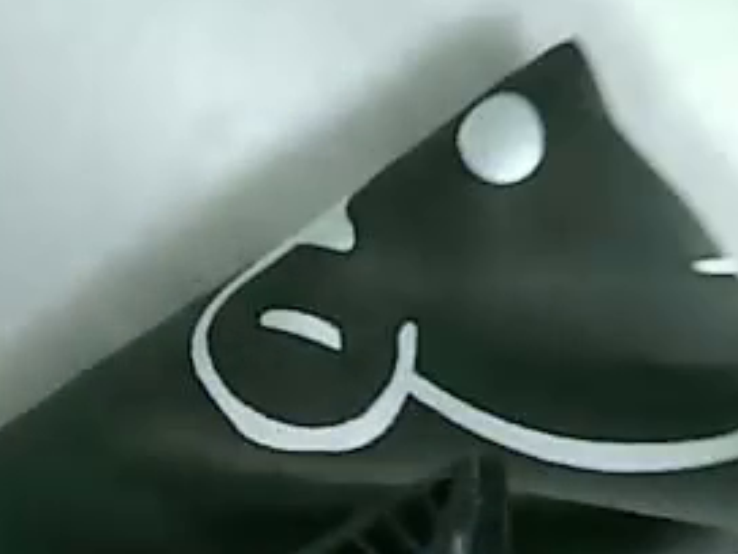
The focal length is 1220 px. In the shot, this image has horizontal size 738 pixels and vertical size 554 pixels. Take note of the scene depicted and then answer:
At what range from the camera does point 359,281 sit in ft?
0.495

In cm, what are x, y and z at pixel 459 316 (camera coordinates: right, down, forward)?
(1.1, 0.5, 15.0)

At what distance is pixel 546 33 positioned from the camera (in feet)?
0.501

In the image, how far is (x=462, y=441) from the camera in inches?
5.88

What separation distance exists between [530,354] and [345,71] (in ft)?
0.135

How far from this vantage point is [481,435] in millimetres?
149

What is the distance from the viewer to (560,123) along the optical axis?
150 mm

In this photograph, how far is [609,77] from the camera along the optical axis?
15.4cm

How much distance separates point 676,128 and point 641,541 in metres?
0.053

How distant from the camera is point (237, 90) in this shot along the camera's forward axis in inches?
6.09

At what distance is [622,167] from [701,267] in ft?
0.052

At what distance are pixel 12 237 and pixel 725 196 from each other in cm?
9.1

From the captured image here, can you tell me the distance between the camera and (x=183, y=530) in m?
0.149

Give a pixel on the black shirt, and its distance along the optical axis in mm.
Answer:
[497, 297], 149 mm

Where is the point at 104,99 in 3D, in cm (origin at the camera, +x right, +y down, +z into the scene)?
(-3.2, -2.2, 15.9)
